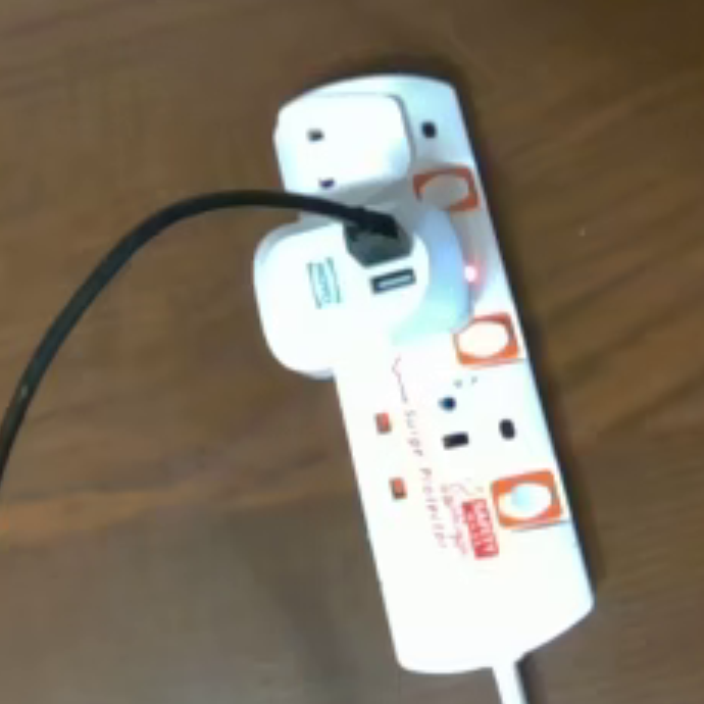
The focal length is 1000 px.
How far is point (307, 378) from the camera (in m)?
0.375
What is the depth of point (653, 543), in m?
0.334
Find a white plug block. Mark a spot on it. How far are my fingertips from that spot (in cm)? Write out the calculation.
Where the fingertips would meet: at (242, 657), depth ~ 9.5 cm
White plug block: at (469, 506), depth ~ 32.7 cm
Ahead = object depth - fingertip depth = 32.7 - 9.5 = 23.2 cm
Right of the fingertips ~ 7.4 cm
Down from the fingertips ~ 3.6 cm
Distance = sqrt(ahead**2 + right**2 + down**2) = sqrt(23.2**2 + 7.4**2 + 3.6**2) = 24.6 cm
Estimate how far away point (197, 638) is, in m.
0.366
